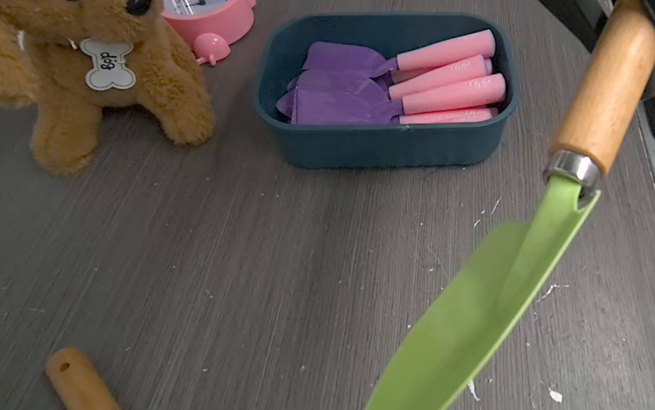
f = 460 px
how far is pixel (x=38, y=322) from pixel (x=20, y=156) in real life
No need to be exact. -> 18 centimeters
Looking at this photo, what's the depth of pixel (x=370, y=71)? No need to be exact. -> 47 centimeters
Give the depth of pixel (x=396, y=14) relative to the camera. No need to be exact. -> 48 centimeters
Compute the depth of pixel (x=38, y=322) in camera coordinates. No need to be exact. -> 41 centimeters
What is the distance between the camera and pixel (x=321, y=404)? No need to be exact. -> 33 centimeters
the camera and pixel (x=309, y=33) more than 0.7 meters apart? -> no
